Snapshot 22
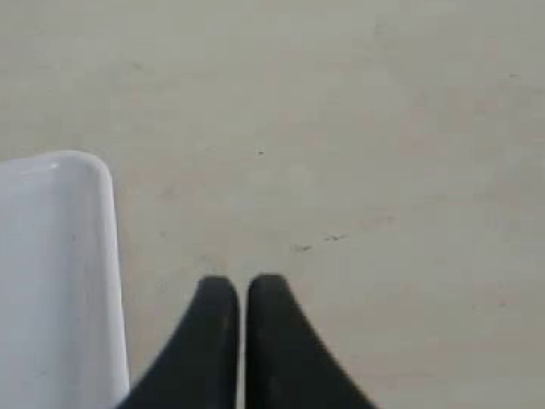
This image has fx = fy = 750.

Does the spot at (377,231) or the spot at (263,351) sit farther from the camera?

spot at (377,231)

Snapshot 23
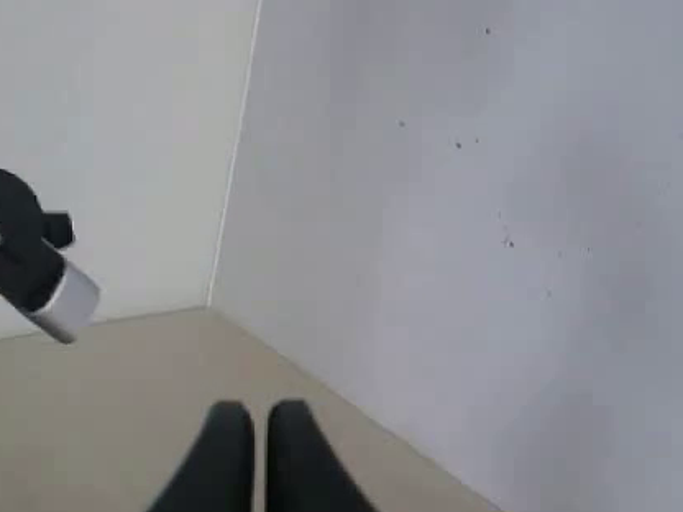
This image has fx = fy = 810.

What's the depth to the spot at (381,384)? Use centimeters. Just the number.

117.1

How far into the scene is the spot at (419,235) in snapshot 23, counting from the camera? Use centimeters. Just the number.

110.2

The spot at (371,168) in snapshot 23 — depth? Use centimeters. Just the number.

115.5

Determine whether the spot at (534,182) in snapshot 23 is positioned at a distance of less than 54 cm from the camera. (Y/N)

N

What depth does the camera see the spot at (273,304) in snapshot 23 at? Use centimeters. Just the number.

133.6

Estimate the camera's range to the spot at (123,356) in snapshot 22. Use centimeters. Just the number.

30.5

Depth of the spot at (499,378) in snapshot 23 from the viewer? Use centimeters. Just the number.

102.6

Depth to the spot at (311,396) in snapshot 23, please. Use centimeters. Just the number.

122.3

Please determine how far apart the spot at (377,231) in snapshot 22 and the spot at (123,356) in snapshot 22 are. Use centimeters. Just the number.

12.8

